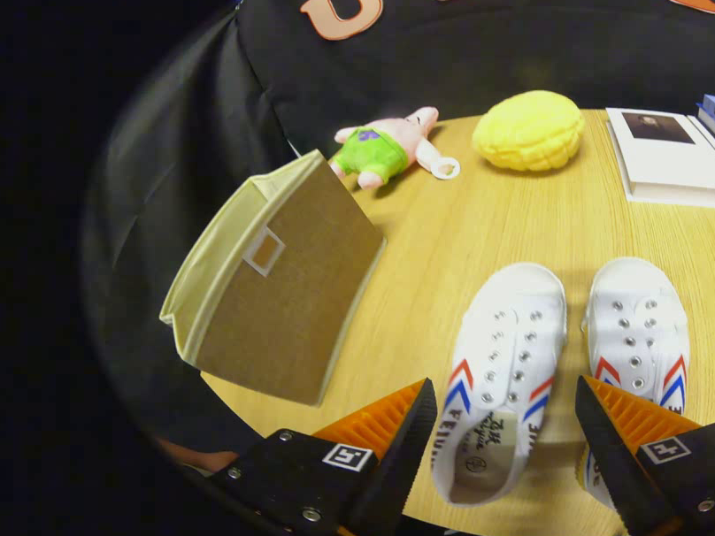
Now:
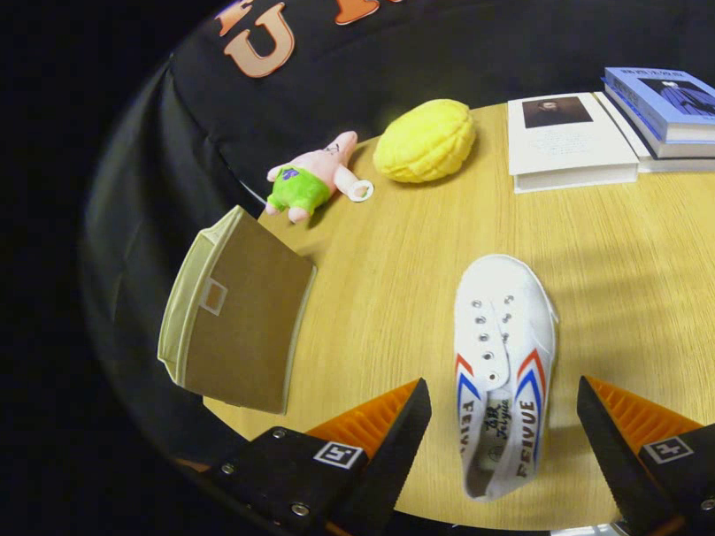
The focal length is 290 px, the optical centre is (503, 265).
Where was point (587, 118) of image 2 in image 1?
[688, 139]
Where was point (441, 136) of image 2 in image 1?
[560, 127]
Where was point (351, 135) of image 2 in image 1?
[433, 112]
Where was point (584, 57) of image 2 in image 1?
[675, 80]
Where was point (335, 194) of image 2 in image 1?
[413, 167]
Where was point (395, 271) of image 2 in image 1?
[495, 259]
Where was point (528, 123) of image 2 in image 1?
[634, 133]
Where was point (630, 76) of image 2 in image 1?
out of view
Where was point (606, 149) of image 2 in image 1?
[712, 174]
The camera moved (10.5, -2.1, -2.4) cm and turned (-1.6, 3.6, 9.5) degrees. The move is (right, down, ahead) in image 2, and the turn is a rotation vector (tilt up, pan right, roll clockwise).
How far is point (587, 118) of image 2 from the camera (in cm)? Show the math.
Same point in image 1: (688, 139)
Lens distortion: too large to triangulate
Estimated depth ~ 39.5 cm
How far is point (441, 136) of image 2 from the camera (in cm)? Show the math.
Same point in image 1: (560, 127)
Lens distortion: too large to triangulate
Estimated depth ~ 36.0 cm
